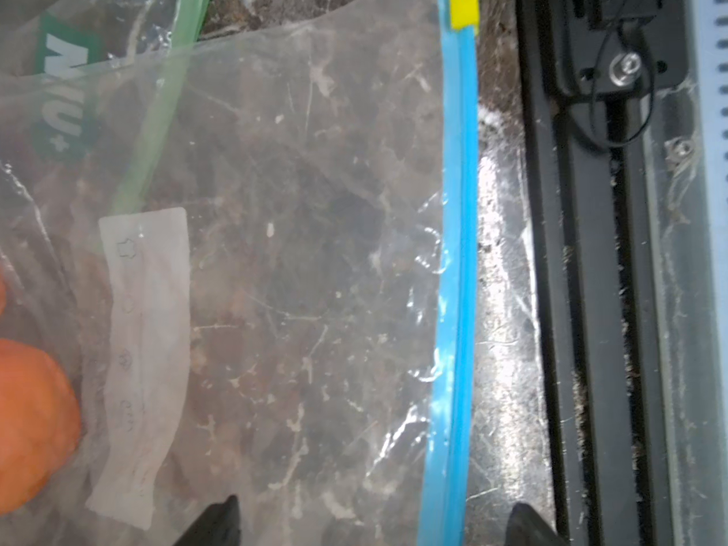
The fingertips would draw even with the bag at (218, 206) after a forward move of 15 cm.
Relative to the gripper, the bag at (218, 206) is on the left.
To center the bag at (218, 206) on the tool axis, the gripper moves 8 cm left and 4 cm up.
